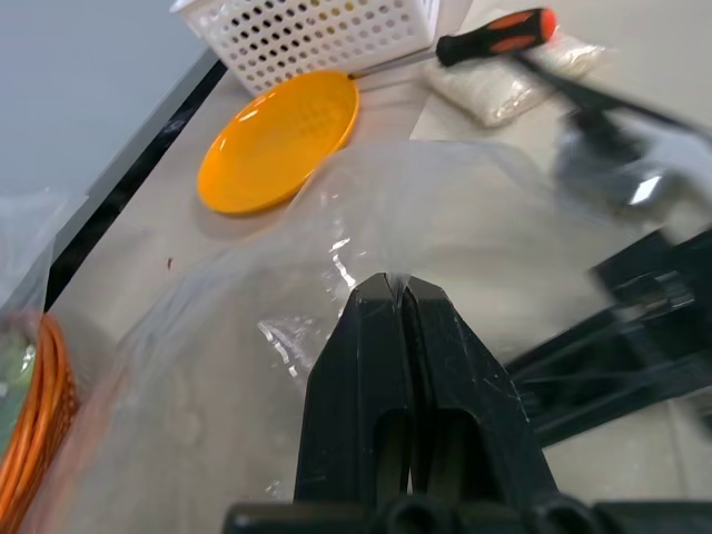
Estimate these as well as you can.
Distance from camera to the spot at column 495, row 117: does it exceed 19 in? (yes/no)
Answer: no
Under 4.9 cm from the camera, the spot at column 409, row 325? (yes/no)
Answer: no
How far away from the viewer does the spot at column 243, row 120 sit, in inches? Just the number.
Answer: 18.4
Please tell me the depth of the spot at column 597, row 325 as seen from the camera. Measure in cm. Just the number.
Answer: 13.2
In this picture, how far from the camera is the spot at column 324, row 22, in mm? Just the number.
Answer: 407
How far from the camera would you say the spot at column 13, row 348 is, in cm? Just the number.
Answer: 33.7
